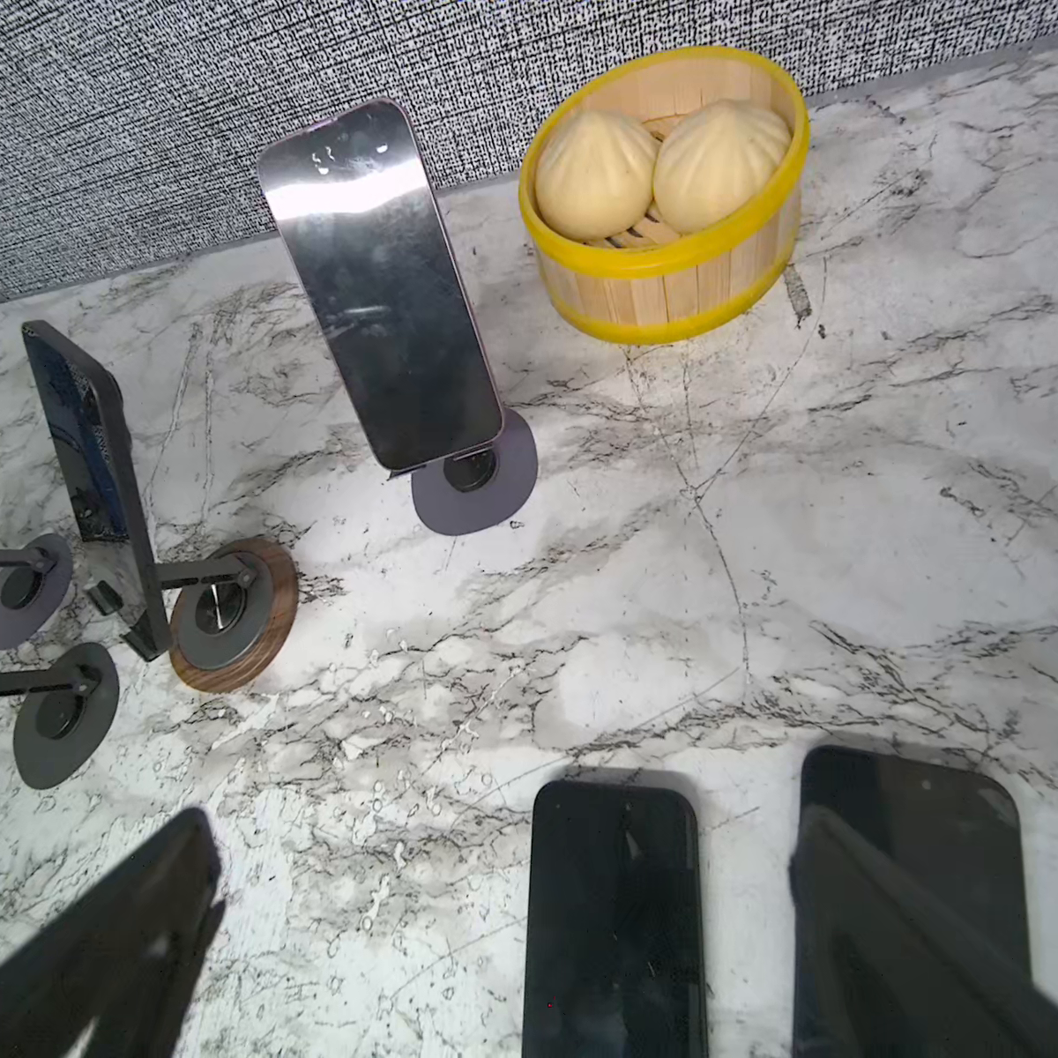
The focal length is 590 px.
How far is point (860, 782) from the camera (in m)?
0.24
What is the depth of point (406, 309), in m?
0.28
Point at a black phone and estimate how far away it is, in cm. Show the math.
Location: (612, 1001)
Endpoints: (527, 919), (700, 919)
Apparent size = 700 - 527 = 173 px
Actual size ≈ 7.2 cm
Depth = focal length * actual size / apparent size = 590 * 7.2 / 173 = 24.6 cm
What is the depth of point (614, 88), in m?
0.39
